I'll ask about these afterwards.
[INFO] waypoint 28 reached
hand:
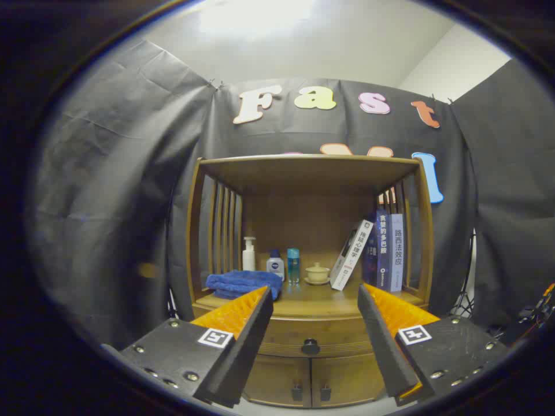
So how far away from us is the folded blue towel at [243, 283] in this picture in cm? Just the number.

43.0

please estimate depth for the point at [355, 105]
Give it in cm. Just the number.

84.8

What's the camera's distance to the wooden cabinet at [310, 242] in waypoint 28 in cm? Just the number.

69.6

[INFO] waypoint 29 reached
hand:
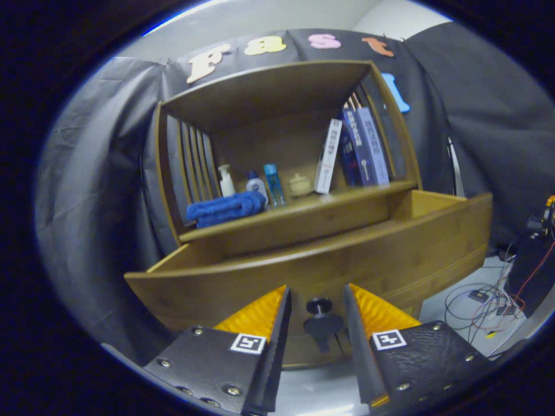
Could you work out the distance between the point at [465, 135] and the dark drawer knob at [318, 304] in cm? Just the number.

115.1

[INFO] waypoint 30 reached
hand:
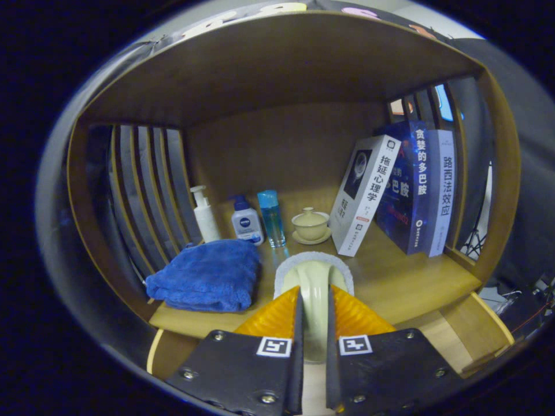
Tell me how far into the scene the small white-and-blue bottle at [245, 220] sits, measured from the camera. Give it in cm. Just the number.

42.0

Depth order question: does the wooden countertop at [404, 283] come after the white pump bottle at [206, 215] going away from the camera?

nope

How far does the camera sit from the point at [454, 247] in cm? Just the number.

21.6

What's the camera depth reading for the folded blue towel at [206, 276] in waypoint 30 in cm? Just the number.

24.7

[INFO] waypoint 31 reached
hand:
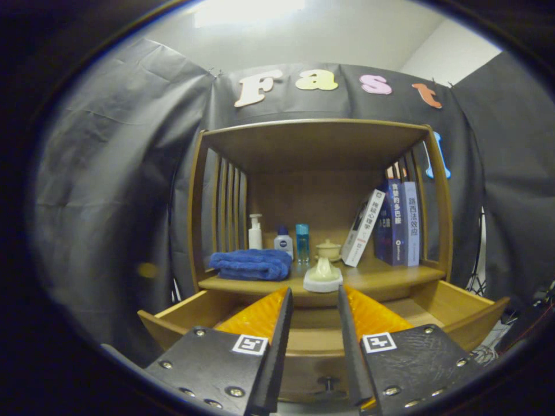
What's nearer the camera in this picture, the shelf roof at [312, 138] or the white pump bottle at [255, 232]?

shelf roof

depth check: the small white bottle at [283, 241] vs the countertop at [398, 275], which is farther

small white bottle

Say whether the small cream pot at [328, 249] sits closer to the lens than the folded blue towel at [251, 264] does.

nope

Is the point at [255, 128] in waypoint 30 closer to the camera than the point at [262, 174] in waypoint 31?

yep

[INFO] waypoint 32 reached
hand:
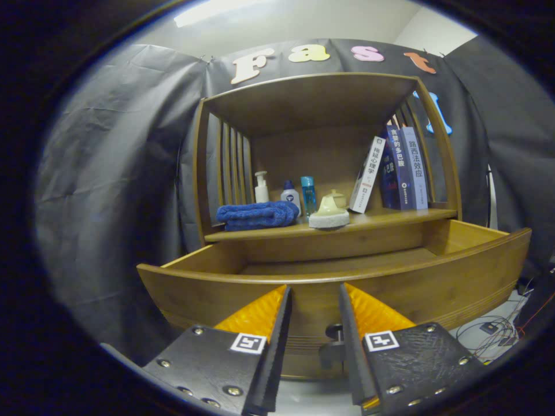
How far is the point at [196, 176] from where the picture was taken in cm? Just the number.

38.5

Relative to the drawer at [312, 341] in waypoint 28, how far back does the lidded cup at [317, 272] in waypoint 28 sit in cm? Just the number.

26.3

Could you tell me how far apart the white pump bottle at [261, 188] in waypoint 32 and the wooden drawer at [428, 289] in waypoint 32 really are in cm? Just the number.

57.3

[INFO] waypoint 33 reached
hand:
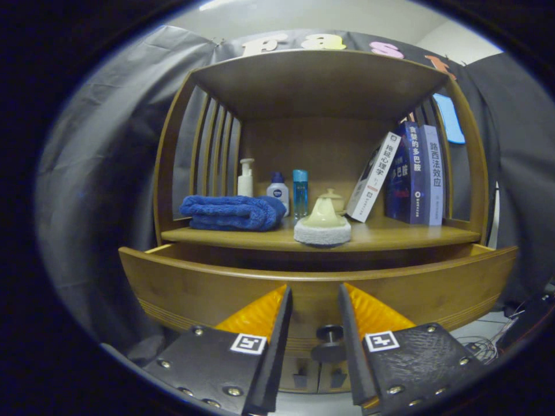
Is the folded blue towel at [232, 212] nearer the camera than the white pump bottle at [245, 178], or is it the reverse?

folded blue towel

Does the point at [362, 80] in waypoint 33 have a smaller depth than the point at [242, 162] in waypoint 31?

yep

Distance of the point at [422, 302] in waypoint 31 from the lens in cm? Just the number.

29.5

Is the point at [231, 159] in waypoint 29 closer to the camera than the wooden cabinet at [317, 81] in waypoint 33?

nope

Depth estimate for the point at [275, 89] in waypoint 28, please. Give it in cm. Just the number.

97.1

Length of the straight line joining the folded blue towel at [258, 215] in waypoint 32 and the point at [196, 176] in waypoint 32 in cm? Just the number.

16.9

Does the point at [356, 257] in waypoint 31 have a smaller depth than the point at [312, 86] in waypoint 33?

nope

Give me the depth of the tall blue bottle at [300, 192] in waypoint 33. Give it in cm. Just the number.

49.4

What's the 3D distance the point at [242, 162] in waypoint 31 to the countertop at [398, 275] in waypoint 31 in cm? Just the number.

57.9

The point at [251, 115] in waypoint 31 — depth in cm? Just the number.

85.0

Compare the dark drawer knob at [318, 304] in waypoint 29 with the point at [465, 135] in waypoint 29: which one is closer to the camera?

dark drawer knob at [318, 304] in waypoint 29

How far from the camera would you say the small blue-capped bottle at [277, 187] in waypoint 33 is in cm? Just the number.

51.6

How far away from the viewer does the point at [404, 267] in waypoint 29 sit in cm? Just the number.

13.6

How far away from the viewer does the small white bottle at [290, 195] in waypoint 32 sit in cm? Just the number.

61.9

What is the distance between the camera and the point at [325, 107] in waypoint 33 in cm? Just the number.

47.3

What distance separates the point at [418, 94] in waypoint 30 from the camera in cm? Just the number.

22.4

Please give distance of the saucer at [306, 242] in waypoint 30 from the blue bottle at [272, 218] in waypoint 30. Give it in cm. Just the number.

9.3

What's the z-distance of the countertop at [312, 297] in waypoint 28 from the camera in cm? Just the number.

44.6

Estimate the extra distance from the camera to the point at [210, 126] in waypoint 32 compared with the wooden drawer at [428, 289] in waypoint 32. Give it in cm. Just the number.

69.8

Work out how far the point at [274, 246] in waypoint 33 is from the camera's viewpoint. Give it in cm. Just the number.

23.8

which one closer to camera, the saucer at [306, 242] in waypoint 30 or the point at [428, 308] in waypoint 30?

point at [428, 308] in waypoint 30

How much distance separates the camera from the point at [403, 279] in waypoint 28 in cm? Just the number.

39.6

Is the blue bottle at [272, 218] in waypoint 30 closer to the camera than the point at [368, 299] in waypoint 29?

nope

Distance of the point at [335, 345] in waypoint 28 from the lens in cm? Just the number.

29.1

